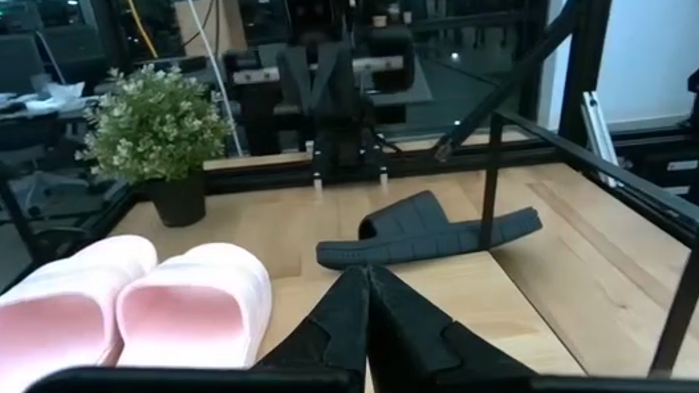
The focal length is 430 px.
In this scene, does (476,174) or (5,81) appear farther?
(5,81)

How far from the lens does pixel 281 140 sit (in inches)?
40.48

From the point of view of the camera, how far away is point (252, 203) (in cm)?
67.2

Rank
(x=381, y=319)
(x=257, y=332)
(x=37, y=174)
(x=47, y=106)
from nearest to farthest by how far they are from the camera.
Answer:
(x=381, y=319)
(x=257, y=332)
(x=47, y=106)
(x=37, y=174)

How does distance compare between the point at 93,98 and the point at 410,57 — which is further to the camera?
the point at 93,98

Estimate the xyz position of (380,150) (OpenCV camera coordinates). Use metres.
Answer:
(0.052, -0.079, 0.753)

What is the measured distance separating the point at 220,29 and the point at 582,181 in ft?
3.283

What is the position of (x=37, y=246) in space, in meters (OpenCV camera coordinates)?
(-0.416, 0.066, 0.545)

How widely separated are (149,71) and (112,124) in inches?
3.45

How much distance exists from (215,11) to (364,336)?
50.63 inches

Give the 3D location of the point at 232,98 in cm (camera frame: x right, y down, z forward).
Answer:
(-27.6, -22.9, 100.4)

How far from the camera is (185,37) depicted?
1.149 meters

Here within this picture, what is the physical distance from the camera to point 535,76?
70.1 cm

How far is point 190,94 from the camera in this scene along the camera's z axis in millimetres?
554

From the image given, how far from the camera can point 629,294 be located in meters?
0.423

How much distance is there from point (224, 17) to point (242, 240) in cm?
89.0

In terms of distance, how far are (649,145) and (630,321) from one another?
1.484ft

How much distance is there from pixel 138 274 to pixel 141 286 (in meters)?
0.038

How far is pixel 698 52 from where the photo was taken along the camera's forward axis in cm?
72.1

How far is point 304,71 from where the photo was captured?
0.415m

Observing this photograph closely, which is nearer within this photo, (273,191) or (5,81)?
(273,191)

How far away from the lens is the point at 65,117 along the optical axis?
72.17 inches

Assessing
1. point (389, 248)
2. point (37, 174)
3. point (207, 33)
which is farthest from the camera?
point (37, 174)
